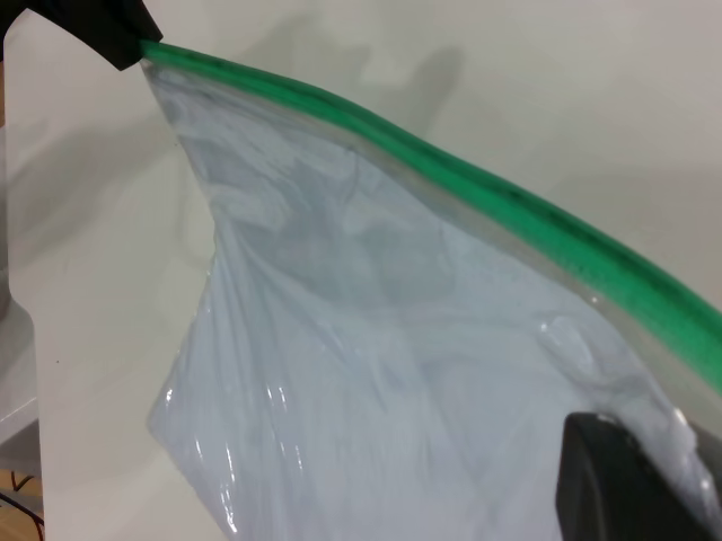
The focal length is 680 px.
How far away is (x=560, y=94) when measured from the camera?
0.326 m

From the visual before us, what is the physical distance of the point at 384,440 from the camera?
25.8 centimetres

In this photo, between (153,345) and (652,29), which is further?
(153,345)

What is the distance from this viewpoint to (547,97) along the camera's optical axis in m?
0.329

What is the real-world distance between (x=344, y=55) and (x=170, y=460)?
10.00 inches

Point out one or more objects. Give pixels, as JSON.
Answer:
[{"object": "green strip", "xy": [474, 197]}]

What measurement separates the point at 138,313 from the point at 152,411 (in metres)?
0.069

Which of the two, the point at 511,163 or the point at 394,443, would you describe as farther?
the point at 511,163

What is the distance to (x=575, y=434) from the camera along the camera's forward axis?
0.115m

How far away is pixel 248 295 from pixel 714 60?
9.02 inches

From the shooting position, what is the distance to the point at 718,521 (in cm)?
10.5

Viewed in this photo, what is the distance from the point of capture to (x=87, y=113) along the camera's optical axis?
0.561 meters

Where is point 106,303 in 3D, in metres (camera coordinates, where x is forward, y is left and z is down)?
(0.450, 0.162, 0.018)

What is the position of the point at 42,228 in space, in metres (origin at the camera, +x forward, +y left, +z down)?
(0.531, 0.240, -0.037)

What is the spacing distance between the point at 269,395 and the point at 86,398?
0.177m

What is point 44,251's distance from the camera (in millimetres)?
517

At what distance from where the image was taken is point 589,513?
9.8 centimetres

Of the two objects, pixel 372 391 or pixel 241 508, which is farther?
pixel 241 508
